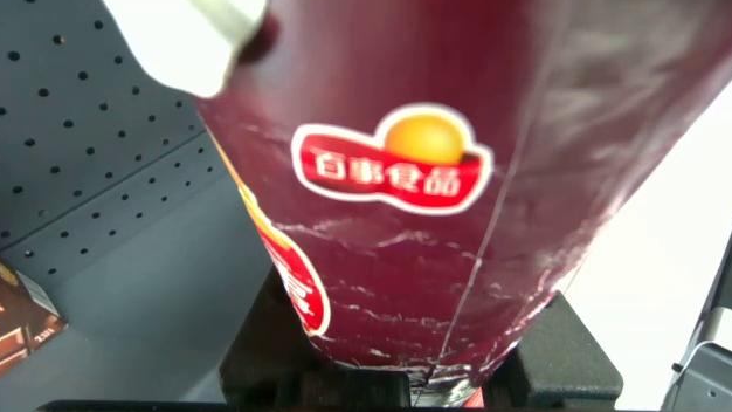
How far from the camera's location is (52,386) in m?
0.25

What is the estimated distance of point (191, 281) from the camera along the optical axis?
30.6cm

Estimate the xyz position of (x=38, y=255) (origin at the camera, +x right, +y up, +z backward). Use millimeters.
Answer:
(-240, -36, -278)

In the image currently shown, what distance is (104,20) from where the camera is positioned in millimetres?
242

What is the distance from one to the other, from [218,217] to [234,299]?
8.7 cm

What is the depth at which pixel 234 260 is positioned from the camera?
320mm

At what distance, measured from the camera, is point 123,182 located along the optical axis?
304 mm

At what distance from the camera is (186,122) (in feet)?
1.06

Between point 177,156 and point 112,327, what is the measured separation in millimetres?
144

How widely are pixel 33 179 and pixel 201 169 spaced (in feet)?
0.41

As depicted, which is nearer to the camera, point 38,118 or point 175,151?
point 38,118

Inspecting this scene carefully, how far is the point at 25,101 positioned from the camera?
0.23m

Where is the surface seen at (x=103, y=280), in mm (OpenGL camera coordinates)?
(-209, -59, -303)

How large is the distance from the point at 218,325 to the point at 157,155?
14.9 centimetres

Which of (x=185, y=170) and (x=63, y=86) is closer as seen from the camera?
(x=63, y=86)

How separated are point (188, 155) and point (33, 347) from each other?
179 mm

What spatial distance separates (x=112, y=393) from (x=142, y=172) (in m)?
0.17

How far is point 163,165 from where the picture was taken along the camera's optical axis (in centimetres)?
32.4

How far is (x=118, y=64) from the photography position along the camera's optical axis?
26.1 cm

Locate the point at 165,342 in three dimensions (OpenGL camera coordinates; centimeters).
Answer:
(-14.4, -9.8, -27.4)

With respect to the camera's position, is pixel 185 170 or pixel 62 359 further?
pixel 185 170
